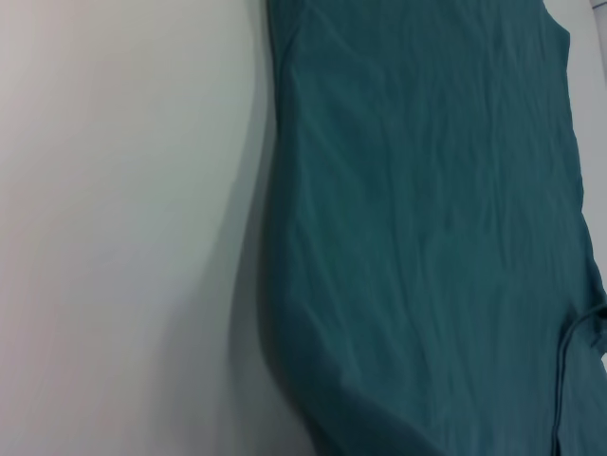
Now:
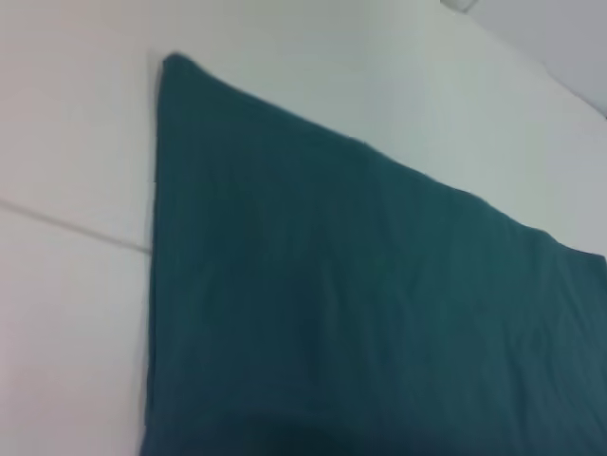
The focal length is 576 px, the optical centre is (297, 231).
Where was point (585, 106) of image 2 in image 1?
out of view
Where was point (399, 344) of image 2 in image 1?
[449, 59]
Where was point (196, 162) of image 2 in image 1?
out of view
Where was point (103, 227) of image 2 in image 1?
out of view
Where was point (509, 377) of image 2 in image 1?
[509, 134]
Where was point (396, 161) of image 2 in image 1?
out of view
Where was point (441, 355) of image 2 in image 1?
[472, 88]
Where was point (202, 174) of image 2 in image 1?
out of view
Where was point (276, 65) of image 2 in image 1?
out of view
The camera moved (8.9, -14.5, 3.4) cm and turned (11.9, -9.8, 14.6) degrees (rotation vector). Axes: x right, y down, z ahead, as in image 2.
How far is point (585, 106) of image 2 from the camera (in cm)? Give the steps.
In image 1: out of view, so can't triangulate
Depth by eye ≈ 96.9 cm
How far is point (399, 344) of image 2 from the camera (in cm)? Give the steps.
In image 1: (449, 59)
Lens distortion: small
Without the rotation = (449, 59) rotated by (-11.9, 9.8, -14.6) degrees = (515, 132)
Shift in y = 132 − 344 = -212 px
Pixels from centre = 132 − 231 = -99 px
Depth = (focal length × move down − pixels from centre × move ahead) ÷ shift = (576 × (-14.5) − (-99) × 3.4) ÷ (-212) = (-8352 − (-336.6)) ÷ (-212) = -8015.4 ÷ (-212) = 37.8 cm
